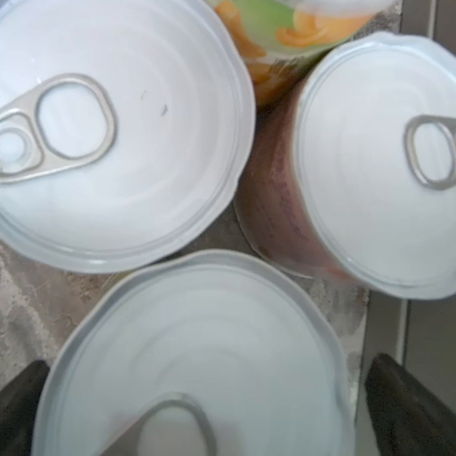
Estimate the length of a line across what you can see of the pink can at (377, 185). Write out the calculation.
True size ≈ 7.3 cm
Edges: (357, 283), (409, 36)
Size in pixels = √((409 - 357)² + (283 - 36)²) = 252 px
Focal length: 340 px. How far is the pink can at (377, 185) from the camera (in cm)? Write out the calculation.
Distance from the camera = focal length · true size / size in pixels = 340 · 7.3 / 252 = 9.8 cm
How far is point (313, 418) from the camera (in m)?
0.08
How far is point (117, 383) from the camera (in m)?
0.07
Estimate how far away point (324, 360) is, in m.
0.08
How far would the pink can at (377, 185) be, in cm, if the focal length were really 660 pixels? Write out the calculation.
Distance from the camera = focal length · true size / size in pixels = 660 · 7.3 / 252 = 19.1 cm
